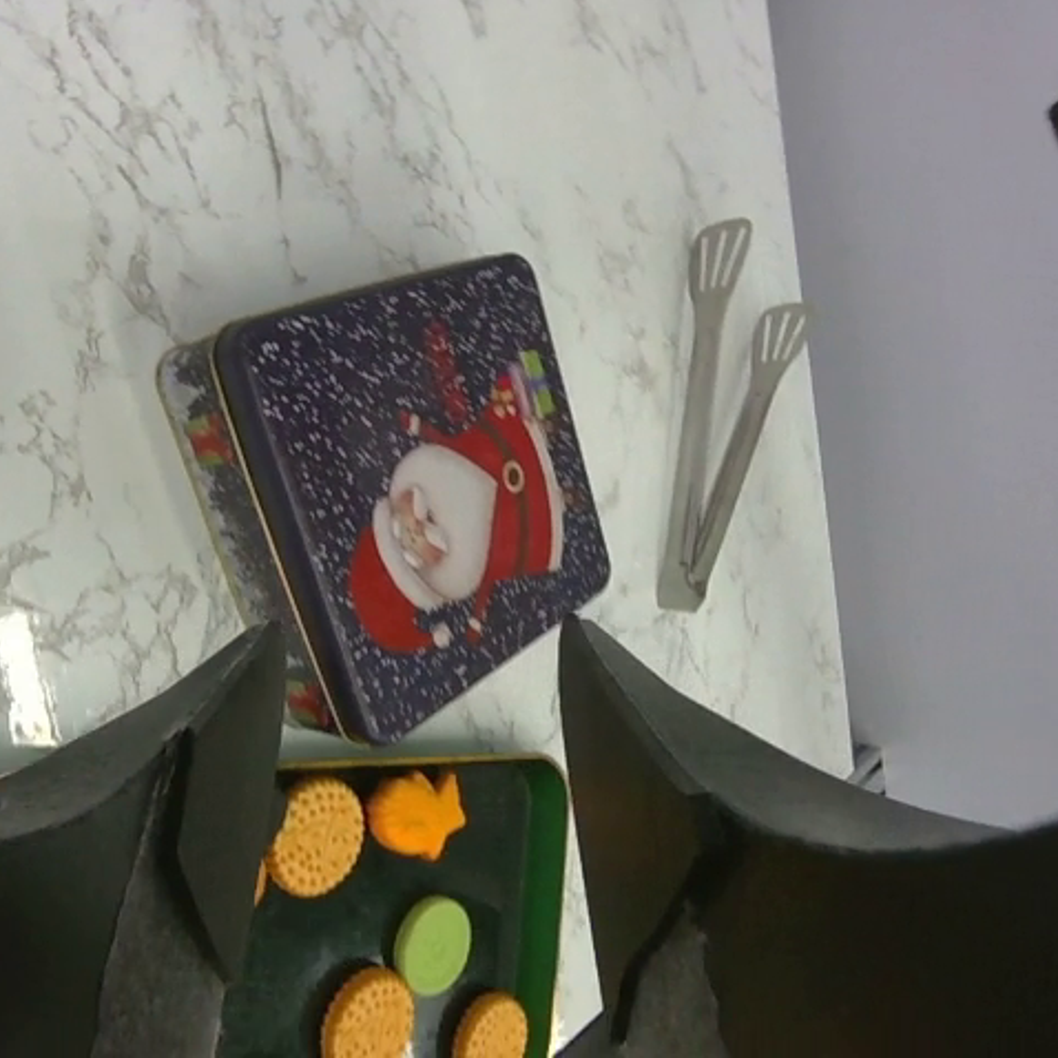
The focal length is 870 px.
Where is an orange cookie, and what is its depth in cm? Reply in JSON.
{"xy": [366, 1023], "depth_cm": 37.8}
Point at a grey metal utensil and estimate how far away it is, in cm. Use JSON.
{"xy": [720, 249], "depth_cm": 59.2}
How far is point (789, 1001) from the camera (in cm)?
6.0
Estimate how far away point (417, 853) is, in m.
0.394
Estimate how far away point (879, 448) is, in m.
0.747
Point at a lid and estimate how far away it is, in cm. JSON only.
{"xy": [401, 417], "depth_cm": 33.8}
